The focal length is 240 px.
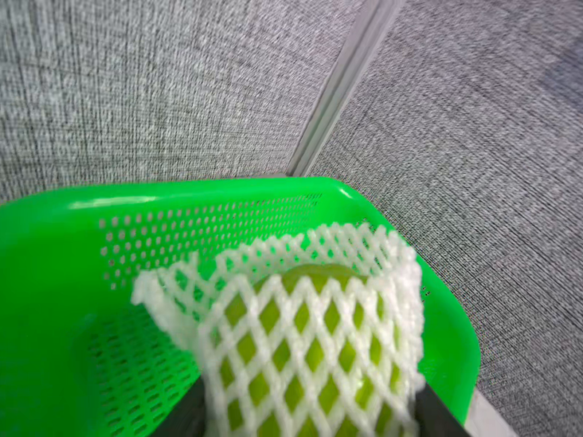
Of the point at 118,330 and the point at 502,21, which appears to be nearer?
the point at 118,330

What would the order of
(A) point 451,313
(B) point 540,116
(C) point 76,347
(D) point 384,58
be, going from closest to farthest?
(C) point 76,347, (A) point 451,313, (B) point 540,116, (D) point 384,58

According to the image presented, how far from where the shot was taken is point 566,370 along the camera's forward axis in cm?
32.2

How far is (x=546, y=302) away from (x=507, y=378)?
0.465ft

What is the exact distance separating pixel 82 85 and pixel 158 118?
69mm

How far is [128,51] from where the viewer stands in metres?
0.233

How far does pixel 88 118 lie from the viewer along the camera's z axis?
0.813 feet

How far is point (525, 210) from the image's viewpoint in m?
0.318

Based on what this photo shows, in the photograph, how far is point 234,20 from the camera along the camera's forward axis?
27.3cm

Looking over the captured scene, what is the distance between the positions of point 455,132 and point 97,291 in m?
0.455

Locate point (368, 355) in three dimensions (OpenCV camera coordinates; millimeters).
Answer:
(19, 32, 59)

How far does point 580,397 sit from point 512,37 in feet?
1.553

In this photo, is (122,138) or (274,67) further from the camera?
(274,67)

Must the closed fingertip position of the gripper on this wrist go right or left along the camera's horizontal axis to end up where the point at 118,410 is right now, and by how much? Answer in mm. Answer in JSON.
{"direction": "left", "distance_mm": 118}

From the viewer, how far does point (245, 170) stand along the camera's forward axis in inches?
17.55

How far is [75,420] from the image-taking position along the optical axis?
15.4cm

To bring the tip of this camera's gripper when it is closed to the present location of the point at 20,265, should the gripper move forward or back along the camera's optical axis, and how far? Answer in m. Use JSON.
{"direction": "forward", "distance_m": 0.047}

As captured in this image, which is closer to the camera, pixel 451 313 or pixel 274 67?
pixel 451 313

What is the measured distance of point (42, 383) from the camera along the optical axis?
154 millimetres

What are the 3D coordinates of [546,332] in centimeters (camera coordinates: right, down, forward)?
(36.9, 15.4, 32.7)

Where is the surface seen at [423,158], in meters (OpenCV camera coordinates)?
(0.216, -0.090, 0.387)

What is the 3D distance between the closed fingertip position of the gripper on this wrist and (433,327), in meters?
0.249

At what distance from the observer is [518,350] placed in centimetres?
35.3

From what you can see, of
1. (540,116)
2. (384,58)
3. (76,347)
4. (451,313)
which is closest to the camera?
(76,347)

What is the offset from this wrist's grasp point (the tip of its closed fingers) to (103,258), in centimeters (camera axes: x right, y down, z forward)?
(-13.8, -2.5, 8.7)

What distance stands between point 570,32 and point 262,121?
393 millimetres

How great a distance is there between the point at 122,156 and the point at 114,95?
0.064 meters
